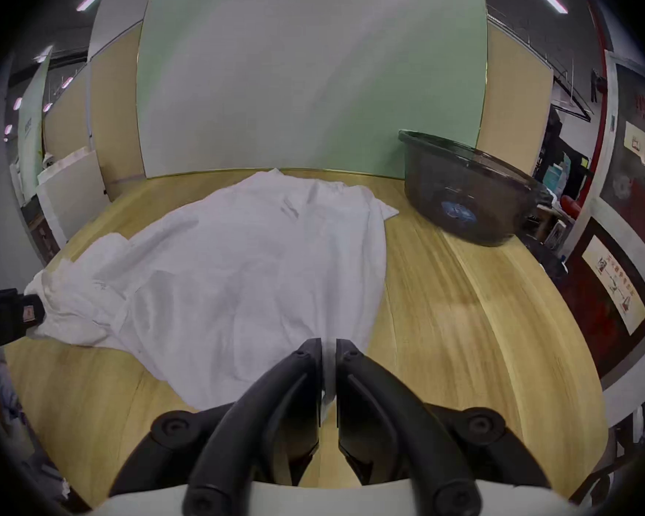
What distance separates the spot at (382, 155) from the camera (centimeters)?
54.0 centimeters.
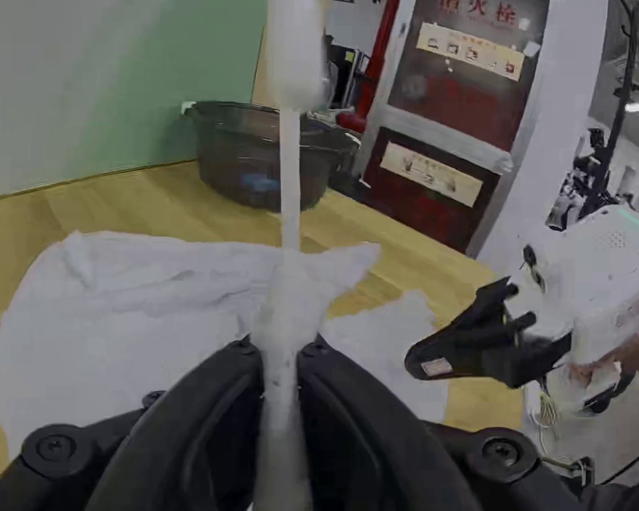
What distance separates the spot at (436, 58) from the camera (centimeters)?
101.2 centimeters.
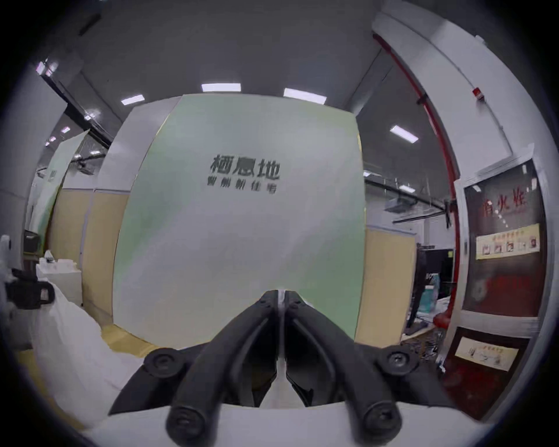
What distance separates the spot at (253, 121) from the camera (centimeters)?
74.1 centimeters.
